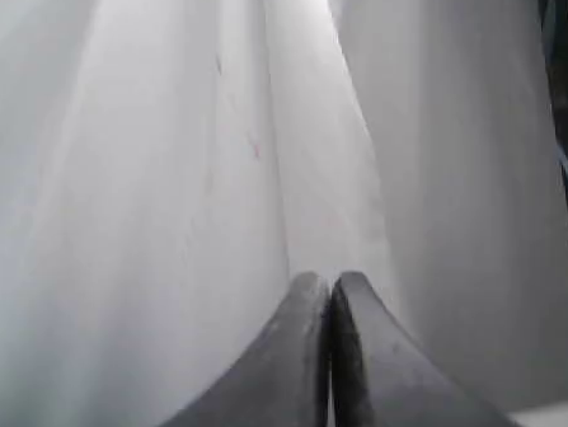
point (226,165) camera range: 959 mm
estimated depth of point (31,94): 934 mm
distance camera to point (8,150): 940 mm
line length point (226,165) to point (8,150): 314 mm
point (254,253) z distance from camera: 956 mm
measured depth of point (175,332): 965 mm
